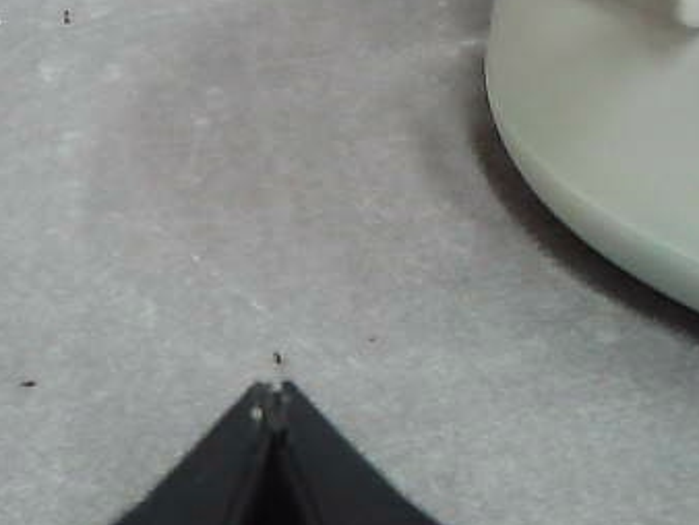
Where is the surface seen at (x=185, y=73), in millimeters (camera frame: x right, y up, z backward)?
(-71, 82, -399)

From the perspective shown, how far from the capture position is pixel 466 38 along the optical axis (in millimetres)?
418

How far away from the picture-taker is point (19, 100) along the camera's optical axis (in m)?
0.384

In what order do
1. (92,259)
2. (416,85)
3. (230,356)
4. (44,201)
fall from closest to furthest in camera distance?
1. (230,356)
2. (92,259)
3. (44,201)
4. (416,85)

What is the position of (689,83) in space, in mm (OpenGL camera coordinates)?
(79, 42, -227)

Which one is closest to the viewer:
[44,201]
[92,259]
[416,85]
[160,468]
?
[160,468]

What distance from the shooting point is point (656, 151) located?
24.3cm

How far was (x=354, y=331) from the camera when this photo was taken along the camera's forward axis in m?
0.278

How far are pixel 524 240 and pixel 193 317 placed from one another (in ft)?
0.360

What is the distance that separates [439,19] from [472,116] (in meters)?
0.086

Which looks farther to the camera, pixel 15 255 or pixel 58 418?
pixel 15 255

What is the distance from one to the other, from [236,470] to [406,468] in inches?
5.67

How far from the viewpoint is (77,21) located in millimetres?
442

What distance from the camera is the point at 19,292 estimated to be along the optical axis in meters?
0.291

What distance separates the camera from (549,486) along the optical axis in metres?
0.237

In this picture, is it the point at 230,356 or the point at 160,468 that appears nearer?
the point at 160,468

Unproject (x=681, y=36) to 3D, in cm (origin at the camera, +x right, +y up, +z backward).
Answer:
(7.6, 5.2, -22.1)

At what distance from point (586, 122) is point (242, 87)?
6.79 inches

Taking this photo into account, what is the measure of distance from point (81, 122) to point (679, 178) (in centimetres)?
23.2

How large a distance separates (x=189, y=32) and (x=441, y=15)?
0.117 metres

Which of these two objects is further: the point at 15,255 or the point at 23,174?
the point at 23,174

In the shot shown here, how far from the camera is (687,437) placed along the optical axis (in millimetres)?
248

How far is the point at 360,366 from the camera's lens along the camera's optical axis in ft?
0.875
